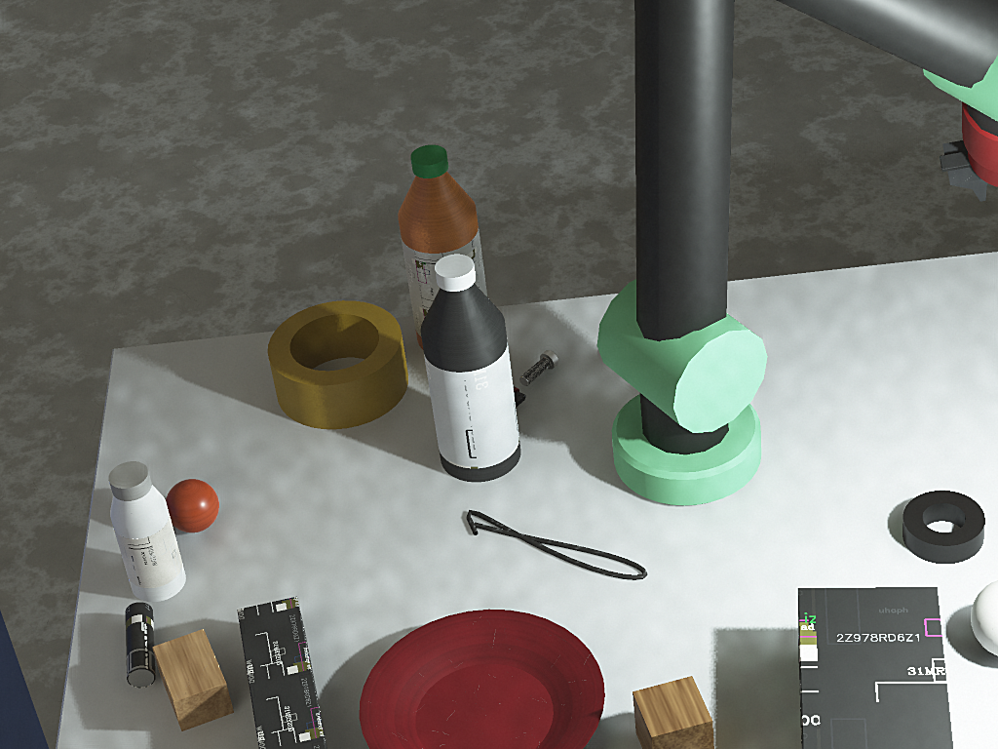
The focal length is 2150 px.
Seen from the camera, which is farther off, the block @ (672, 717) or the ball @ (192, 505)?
ball
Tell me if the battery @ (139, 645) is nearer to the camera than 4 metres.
yes
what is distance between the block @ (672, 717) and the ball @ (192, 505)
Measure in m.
0.4
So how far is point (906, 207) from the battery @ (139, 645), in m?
1.9
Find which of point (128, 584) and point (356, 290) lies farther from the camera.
point (356, 290)
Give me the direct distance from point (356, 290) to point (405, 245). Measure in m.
1.4
